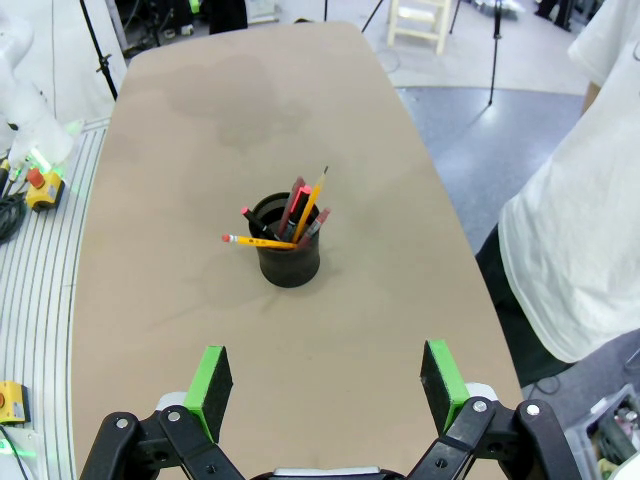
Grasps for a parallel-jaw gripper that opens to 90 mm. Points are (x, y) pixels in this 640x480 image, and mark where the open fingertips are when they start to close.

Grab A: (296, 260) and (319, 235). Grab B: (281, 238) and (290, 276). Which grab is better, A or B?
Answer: B

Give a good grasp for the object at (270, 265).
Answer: [[293, 239], [324, 256]]

